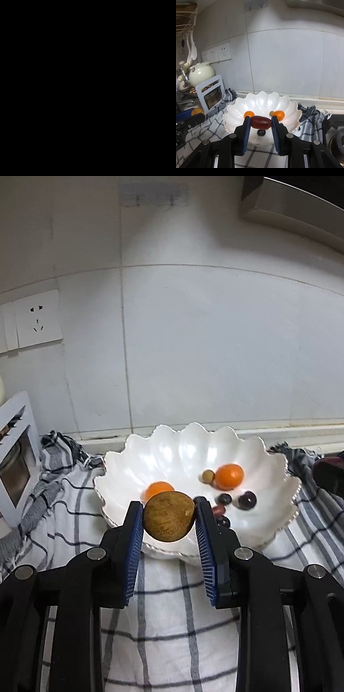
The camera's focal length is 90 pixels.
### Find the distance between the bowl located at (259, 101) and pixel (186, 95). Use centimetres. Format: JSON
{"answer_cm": 60.5}

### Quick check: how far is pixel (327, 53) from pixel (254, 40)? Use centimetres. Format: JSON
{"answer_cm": 32.5}

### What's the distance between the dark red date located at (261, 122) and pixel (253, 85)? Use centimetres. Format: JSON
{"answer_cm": 37.1}

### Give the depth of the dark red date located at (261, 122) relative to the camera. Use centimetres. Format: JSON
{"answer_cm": 11.1}

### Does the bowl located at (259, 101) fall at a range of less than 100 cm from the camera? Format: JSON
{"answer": true}

